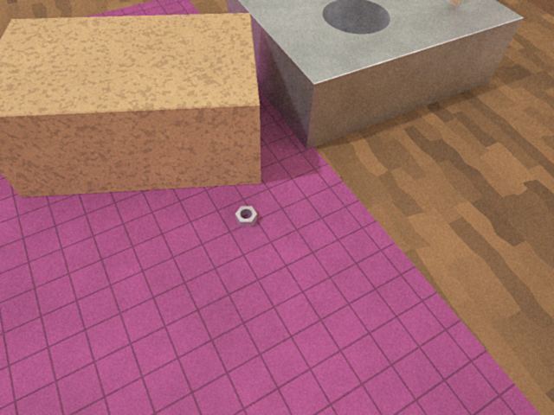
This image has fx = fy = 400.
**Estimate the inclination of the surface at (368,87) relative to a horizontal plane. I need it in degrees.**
about 90°

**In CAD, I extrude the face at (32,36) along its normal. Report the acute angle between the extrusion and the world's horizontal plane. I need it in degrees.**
about 90°

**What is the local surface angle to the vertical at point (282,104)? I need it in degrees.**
about 0°

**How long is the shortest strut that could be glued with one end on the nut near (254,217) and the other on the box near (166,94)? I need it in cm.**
about 2.4cm

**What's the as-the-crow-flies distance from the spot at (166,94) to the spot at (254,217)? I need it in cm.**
about 9.5cm

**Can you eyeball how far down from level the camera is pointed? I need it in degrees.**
about 54°

